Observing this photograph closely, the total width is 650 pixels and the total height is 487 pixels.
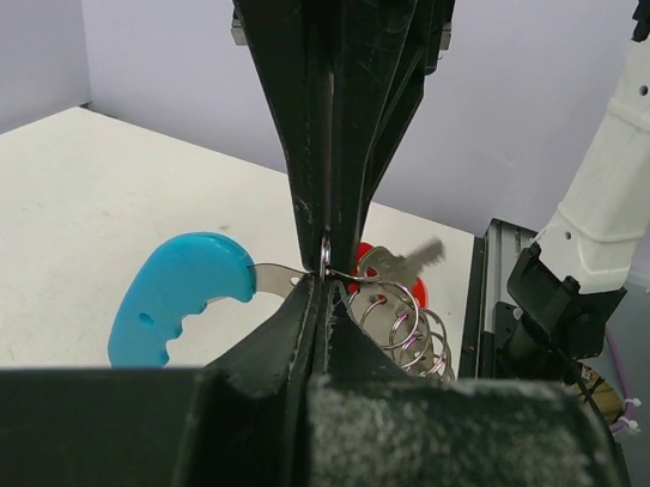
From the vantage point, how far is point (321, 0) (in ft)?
0.391

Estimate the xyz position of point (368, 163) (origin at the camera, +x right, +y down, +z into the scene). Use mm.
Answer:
(14, -25, 148)

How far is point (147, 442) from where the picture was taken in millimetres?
31

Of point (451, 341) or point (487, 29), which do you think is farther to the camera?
point (487, 29)

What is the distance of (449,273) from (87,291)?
424mm

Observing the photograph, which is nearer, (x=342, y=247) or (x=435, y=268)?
(x=342, y=247)

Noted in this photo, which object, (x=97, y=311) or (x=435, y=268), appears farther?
(x=435, y=268)

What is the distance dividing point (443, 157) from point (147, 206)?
0.426 meters

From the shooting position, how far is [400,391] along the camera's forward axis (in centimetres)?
3.3

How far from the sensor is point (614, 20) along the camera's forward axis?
0.546 metres

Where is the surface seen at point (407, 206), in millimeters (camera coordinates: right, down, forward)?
(136, -61, 767)

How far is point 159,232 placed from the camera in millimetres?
576

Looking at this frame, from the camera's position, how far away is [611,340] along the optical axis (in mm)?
557

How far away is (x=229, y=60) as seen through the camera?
73.4cm

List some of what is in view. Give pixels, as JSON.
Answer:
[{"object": "red key", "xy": [420, 291]}]

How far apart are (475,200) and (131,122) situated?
62.2cm

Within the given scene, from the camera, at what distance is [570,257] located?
1.234 feet

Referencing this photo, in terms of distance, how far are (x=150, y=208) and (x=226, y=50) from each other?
28.8 centimetres
